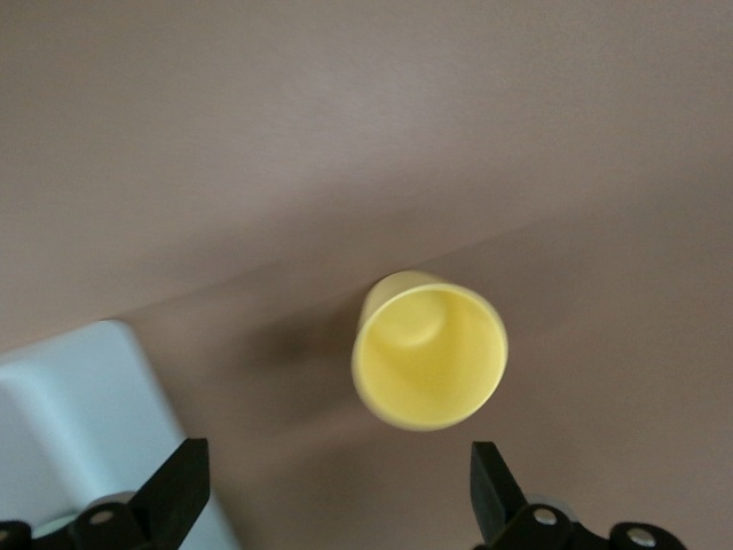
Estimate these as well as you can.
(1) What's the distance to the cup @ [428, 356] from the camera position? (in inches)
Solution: 11.2in, roughly.
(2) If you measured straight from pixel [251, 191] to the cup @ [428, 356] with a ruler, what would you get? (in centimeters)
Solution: approx 15.3cm
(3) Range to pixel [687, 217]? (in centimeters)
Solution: It's about 30.0cm away.
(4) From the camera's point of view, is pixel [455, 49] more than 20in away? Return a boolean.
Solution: false
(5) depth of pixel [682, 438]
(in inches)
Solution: That's 13.7in.
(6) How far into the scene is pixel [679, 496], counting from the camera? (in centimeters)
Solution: 36.2cm, roughly.
